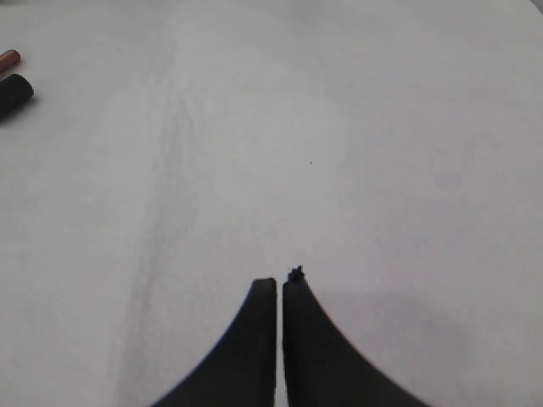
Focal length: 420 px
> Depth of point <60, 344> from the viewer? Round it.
0.19 meters
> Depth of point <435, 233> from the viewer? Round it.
0.26 meters
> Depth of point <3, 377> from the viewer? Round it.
0.18 meters
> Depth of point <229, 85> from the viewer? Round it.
0.33 meters
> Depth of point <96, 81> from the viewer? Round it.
0.32 meters
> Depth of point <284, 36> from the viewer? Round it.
0.39 meters
